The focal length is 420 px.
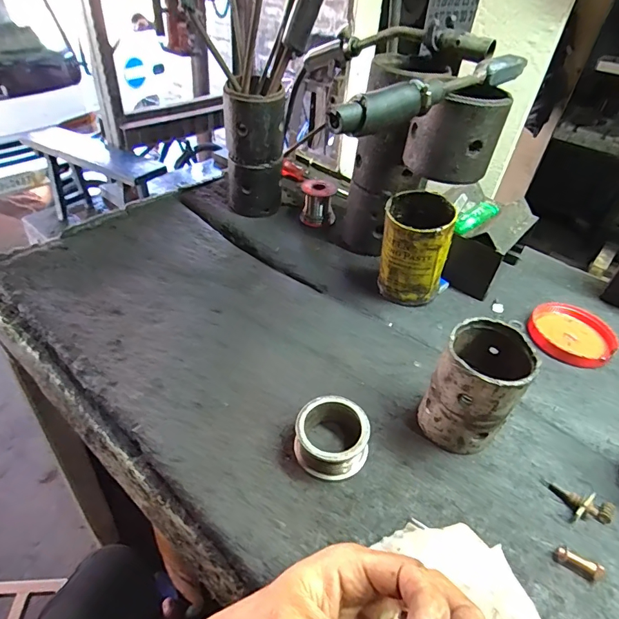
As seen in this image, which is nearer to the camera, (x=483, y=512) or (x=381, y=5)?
(x=483, y=512)

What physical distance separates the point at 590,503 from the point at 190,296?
0.441m

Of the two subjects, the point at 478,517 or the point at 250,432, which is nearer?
the point at 478,517

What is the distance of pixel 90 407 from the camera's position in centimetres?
41.4

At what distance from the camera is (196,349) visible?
452 millimetres

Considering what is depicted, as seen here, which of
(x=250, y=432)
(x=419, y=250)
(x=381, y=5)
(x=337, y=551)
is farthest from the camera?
(x=381, y=5)

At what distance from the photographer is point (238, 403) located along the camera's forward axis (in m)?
0.408

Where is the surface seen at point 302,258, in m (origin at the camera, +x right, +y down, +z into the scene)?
(-0.009, -0.072, 0.592)

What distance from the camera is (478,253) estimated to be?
507 millimetres

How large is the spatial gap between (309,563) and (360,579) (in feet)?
0.102

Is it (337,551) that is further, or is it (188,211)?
(188,211)

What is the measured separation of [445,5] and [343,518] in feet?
8.080

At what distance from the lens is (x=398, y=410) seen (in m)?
0.408

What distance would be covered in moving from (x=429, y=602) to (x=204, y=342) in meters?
0.328

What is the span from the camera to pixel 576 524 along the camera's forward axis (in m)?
0.337

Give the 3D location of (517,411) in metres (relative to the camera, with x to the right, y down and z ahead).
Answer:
(0.202, 0.099, 0.412)

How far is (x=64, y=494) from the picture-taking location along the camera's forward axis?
3.732 feet

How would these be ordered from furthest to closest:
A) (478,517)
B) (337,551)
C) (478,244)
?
(478,244) → (478,517) → (337,551)

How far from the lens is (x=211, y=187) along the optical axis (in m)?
0.702

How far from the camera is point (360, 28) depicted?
1.959 feet

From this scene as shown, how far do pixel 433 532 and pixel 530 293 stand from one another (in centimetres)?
35.7

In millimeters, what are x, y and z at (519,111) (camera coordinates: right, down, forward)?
(335, -316, 676)

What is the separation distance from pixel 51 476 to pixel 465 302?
1205 millimetres
